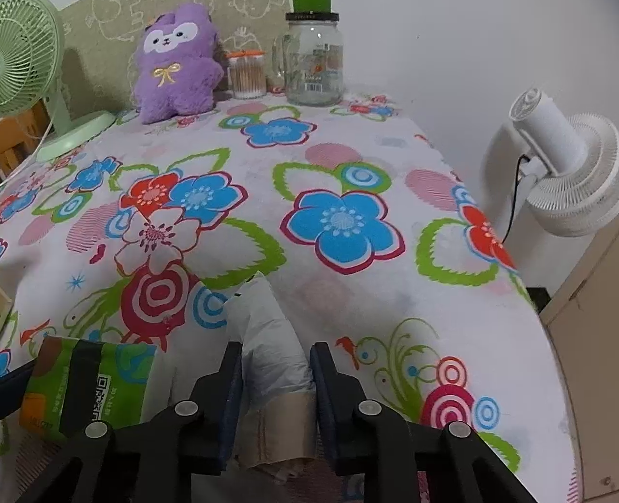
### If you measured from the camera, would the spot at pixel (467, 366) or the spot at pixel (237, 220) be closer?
the spot at pixel (467, 366)

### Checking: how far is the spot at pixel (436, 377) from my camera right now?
12.3 cm

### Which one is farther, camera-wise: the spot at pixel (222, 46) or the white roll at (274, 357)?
the spot at pixel (222, 46)

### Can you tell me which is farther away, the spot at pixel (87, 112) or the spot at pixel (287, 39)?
the spot at pixel (87, 112)

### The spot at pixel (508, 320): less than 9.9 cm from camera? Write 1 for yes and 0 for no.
0

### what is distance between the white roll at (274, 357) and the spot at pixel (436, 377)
7.9 cm

